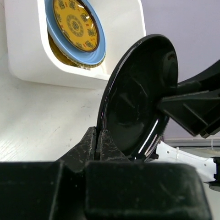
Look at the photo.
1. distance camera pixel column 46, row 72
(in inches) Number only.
11.2
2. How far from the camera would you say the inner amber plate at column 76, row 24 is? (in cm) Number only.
42.7
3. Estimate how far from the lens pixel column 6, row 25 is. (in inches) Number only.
13.5
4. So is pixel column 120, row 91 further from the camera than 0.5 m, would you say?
nope
